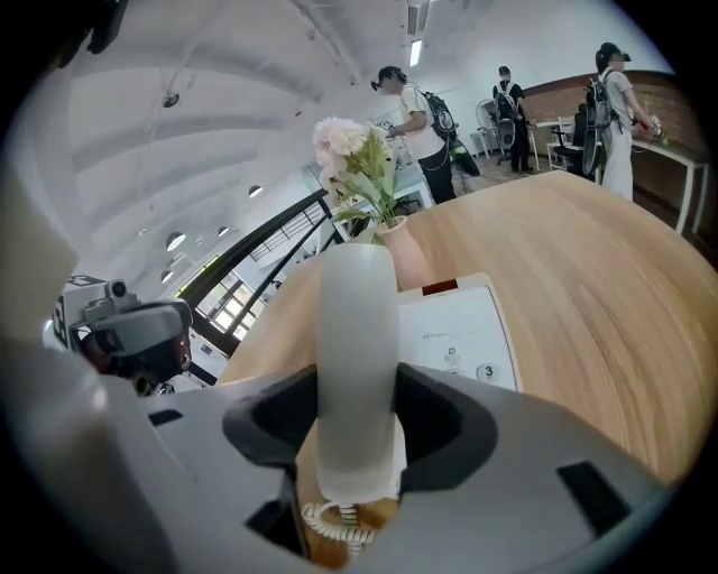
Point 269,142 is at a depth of 4326 millimeters.
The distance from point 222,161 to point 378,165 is 6124 millimeters.
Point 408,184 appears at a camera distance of 1062 millimeters.
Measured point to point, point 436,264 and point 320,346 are 298 millimeters apart.
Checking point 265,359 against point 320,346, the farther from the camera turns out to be point 265,359.
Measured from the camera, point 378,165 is 199 millimeters away.
